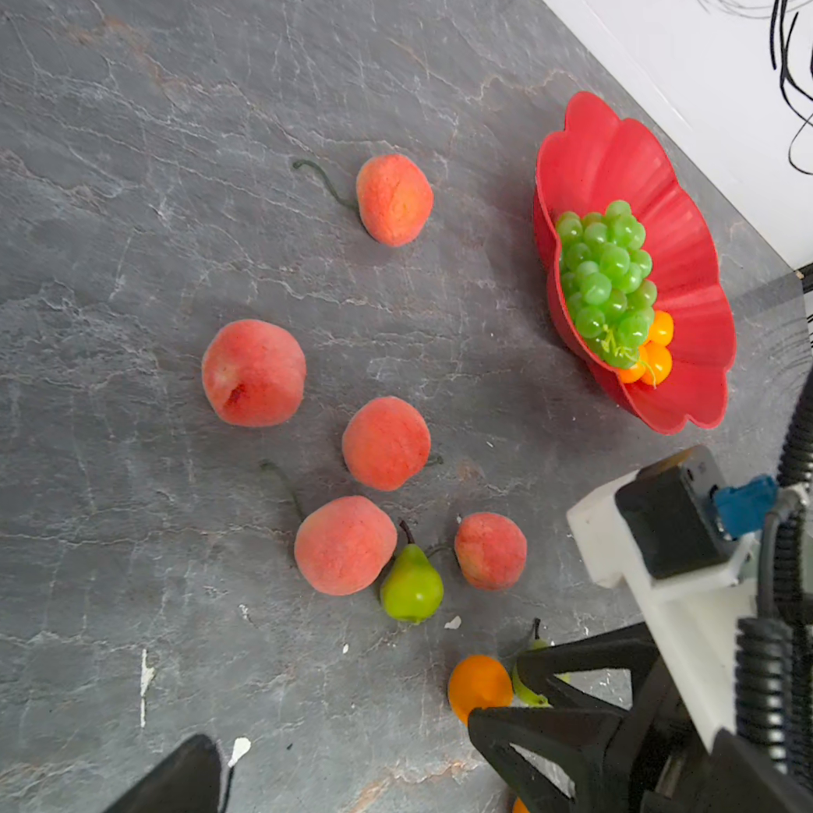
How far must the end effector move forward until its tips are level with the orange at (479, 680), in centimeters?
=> Estimated 12.6 centimeters.
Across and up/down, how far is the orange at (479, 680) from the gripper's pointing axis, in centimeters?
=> Move 0.9 centimeters right and 12.3 centimeters down.
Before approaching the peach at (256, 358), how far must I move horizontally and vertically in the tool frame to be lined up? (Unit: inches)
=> Shift 3.2 inches left and 1.1 inches up.
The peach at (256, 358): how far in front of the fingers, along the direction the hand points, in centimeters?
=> Roughly 14.2 centimeters ahead of the tips.
